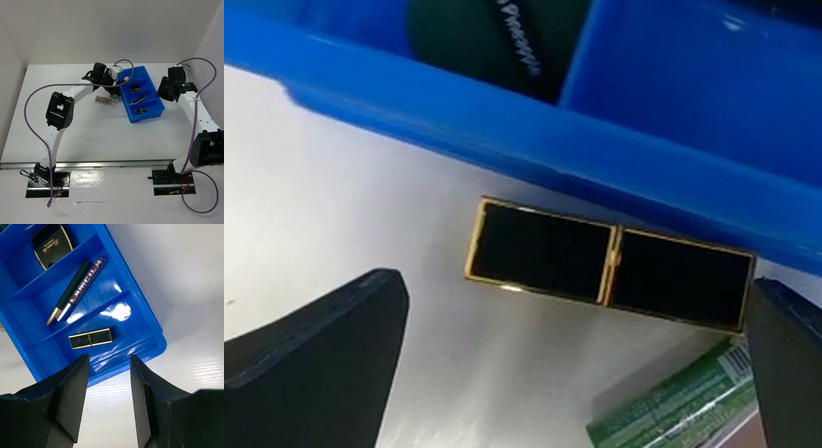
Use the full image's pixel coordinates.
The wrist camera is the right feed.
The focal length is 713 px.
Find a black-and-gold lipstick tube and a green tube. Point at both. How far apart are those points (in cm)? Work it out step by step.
Black-and-gold lipstick tube: pixel (609, 266), depth ≈ 18.6 cm
Green tube: pixel (674, 409), depth ≈ 18.9 cm
Difference in the image plane ≈ 4.2 cm
Depth difference = 18.9 - 18.6 = 0.3 cm
Straight-line distance = √(difference in the image plane² + depth difference²) = √(4.2² + 0.3²) = 4.2 cm
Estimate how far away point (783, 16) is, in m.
0.208
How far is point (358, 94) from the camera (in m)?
0.132
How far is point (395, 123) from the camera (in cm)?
19.7
